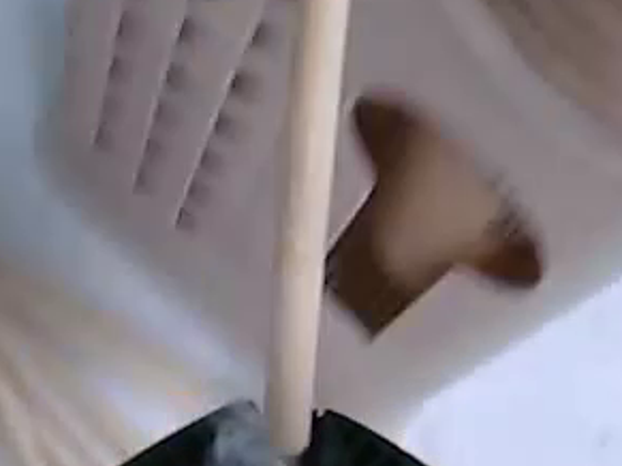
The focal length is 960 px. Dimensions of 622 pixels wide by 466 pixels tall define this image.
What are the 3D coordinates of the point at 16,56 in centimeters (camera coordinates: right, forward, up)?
(-9.0, 29.8, 5.4)

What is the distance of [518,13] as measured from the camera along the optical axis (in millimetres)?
144

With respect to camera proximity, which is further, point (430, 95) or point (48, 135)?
point (48, 135)

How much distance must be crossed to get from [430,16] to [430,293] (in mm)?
71

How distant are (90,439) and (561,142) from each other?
165mm

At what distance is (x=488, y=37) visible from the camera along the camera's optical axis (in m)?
0.150

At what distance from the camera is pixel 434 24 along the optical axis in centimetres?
15.5

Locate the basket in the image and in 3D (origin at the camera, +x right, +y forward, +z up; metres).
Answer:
[165,84], at (-0.033, 0.218, 0.033)

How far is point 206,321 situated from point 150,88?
3.35 inches

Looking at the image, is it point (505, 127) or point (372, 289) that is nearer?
point (505, 127)

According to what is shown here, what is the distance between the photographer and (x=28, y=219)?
0.921ft

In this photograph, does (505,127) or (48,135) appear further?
(48,135)

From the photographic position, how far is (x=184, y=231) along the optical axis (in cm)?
25.9

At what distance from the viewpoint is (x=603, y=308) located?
0.334 m

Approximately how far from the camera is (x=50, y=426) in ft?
0.855

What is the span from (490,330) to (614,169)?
0.207 ft

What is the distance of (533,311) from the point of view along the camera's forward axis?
0.191m

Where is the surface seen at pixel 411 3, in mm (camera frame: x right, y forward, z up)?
(16, 155, 36)
